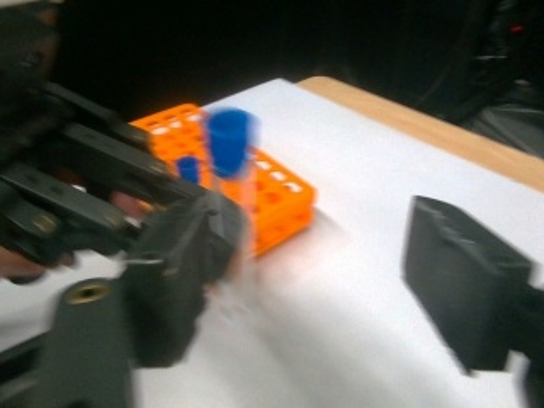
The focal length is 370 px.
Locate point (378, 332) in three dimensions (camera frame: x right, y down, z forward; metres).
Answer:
(0.078, 0.094, 0.270)

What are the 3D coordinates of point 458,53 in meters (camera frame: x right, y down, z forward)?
(0.692, -0.560, 1.366)

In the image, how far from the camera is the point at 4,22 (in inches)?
5.75

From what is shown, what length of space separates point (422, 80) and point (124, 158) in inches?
61.16

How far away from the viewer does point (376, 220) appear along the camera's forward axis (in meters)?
0.360

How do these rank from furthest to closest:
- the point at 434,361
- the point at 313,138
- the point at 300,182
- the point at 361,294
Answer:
the point at 313,138
the point at 300,182
the point at 361,294
the point at 434,361

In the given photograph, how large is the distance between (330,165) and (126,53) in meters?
0.795

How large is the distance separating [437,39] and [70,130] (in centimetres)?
151.6

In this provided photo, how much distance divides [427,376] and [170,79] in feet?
3.543

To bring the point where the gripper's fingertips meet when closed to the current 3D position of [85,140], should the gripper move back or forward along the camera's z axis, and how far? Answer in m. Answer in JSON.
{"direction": "forward", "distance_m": 0.052}

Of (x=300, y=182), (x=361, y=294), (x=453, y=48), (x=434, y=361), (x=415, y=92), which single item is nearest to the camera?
(x=434, y=361)

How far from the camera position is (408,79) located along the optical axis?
1509mm

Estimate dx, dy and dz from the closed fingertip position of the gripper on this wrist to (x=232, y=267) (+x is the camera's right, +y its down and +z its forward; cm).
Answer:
(-2.4, 1.8, 3.2)

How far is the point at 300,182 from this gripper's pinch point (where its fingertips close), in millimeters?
221

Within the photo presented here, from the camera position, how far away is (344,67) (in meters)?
1.613

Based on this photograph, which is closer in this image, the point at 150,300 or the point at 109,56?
the point at 150,300

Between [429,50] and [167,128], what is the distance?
1.319 meters

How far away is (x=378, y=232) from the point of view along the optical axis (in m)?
0.346

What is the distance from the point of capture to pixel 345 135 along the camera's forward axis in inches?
18.97

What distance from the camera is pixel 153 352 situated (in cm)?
6.9

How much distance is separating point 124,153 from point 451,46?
1506 millimetres

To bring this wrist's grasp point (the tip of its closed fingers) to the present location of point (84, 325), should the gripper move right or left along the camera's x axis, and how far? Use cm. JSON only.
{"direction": "left", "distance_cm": 3.7}

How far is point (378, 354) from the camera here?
0.257 meters

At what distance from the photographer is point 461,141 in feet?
1.606

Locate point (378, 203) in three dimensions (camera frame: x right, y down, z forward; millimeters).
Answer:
(109, -1, 378)

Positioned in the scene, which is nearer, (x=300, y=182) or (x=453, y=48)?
(x=300, y=182)

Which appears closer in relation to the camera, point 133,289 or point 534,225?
point 133,289
